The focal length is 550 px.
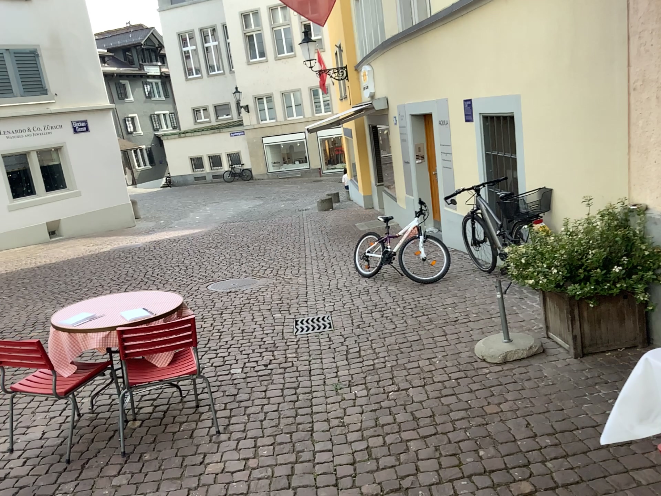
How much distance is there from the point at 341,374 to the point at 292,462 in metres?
1.16

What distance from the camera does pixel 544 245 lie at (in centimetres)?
399

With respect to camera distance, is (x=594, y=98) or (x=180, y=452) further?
(x=594, y=98)

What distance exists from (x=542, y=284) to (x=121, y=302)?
2874 millimetres

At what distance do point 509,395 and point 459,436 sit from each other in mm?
542

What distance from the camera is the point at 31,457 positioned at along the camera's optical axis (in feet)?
10.4

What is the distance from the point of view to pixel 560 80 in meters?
4.50

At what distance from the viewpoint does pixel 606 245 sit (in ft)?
11.9

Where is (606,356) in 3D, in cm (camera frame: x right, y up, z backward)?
(183, -70, -358)

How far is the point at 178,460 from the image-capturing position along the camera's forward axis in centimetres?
303

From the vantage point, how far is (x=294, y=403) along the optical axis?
3639 mm

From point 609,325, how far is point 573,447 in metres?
1.28

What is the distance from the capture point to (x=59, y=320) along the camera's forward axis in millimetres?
3406

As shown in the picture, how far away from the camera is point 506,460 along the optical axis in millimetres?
2617

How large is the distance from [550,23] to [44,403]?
4942mm

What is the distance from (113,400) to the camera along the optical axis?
13.2 feet

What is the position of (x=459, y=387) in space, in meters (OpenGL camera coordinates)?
(0.85, -0.88, -3.48)

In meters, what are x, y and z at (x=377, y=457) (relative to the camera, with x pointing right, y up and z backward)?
(0.27, -1.08, -2.85)

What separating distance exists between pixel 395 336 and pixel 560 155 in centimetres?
208
